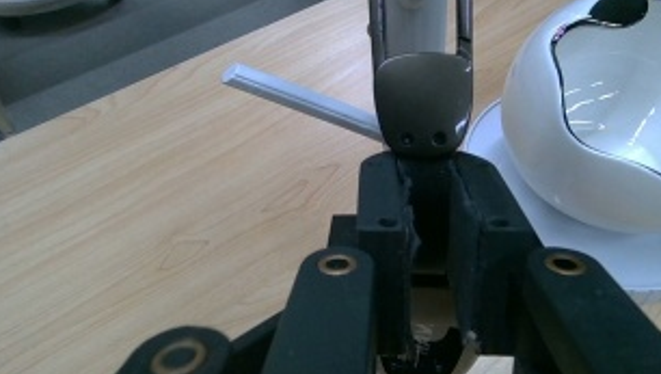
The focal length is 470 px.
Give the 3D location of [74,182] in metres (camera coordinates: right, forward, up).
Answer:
(-0.179, 0.347, 0.004)

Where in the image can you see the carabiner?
(422, 68)

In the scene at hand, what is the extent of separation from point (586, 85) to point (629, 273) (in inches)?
4.47

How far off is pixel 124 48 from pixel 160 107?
1.30 meters

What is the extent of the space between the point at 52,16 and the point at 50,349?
5.820ft

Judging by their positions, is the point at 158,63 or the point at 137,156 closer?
the point at 137,156

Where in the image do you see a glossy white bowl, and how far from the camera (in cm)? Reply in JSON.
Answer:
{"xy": [653, 111], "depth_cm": 26.4}

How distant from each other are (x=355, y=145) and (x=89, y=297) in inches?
7.39

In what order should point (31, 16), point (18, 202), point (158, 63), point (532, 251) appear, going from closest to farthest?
point (532, 251) → point (18, 202) → point (158, 63) → point (31, 16)

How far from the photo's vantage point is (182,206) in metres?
0.32

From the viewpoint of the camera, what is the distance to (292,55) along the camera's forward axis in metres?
0.41

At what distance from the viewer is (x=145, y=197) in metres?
0.33

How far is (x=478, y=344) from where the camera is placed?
83 mm

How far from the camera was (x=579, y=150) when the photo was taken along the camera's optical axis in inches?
7.79

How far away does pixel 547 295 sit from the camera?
0.208 feet

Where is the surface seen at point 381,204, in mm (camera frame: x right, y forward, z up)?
(10, 87, -3)

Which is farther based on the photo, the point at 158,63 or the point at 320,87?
the point at 158,63

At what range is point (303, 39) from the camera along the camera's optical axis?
0.42 metres

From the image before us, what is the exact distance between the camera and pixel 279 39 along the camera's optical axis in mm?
428
